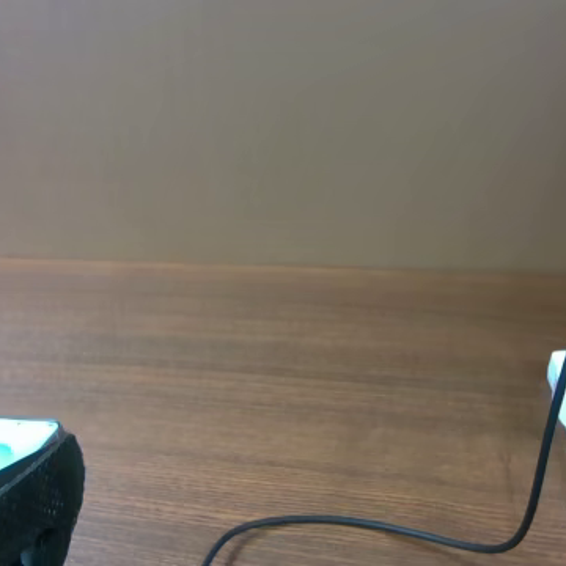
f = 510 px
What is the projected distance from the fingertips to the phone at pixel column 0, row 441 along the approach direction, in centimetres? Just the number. 20.9
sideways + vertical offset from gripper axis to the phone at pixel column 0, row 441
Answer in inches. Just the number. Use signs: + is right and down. -9.3, 7.2
